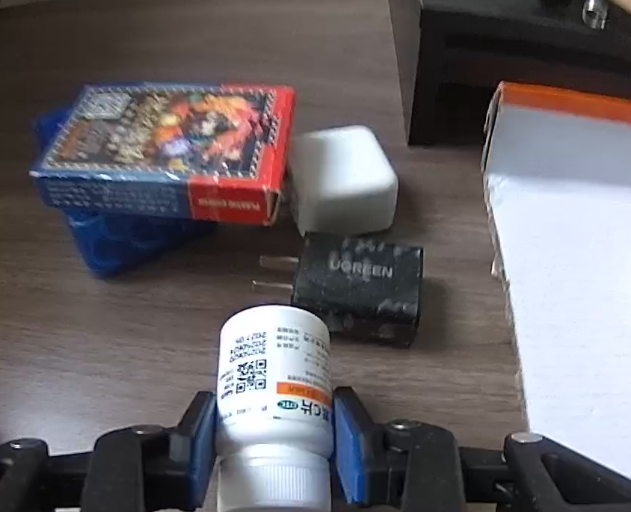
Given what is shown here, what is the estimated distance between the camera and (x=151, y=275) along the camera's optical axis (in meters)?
0.216

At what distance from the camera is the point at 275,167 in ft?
0.603

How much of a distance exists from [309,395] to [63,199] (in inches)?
4.81

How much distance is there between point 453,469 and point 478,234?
6.47 inches

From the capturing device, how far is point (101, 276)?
215 mm

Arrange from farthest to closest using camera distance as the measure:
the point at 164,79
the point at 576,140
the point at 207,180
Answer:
the point at 164,79 → the point at 576,140 → the point at 207,180

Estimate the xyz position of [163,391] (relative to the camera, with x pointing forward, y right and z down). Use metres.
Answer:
(0.184, -0.052, 0.047)

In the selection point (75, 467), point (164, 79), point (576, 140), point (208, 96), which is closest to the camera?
point (75, 467)

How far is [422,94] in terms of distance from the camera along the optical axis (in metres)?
0.245

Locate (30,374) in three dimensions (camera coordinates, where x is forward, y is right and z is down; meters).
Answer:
(0.185, -0.106, 0.044)

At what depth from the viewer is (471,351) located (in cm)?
19.5

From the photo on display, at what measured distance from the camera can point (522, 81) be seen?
0.755 feet

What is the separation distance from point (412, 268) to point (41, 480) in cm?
14.4

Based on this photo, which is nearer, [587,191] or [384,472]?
[384,472]

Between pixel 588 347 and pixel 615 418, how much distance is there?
3.0 cm

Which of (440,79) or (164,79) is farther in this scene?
(164,79)

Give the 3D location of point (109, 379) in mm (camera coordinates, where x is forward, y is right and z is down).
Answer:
(185, -73, 44)

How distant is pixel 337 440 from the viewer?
122 millimetres

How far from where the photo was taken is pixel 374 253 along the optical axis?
7.76 inches

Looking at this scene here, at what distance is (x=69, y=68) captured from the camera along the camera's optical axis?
328 mm

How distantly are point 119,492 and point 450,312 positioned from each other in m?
0.157

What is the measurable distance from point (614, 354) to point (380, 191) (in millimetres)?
112

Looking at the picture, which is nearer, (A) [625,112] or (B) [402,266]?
(B) [402,266]
